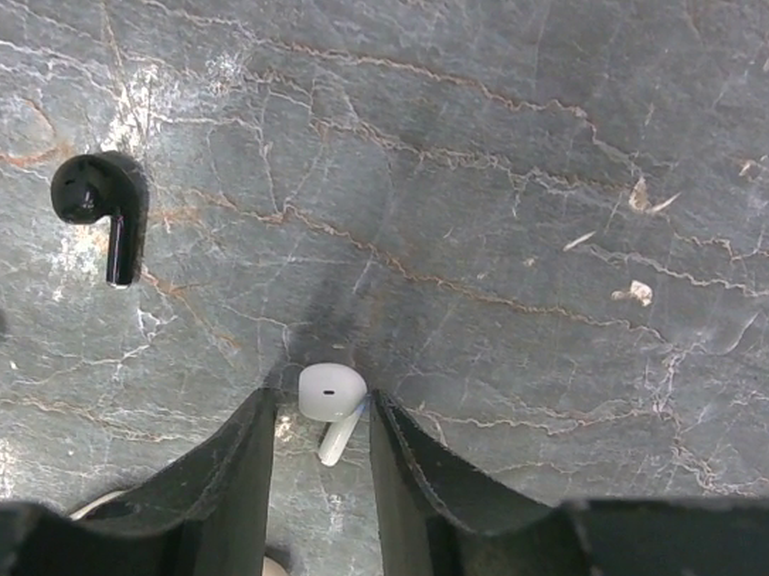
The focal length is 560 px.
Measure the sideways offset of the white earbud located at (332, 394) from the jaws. 0.3 cm right
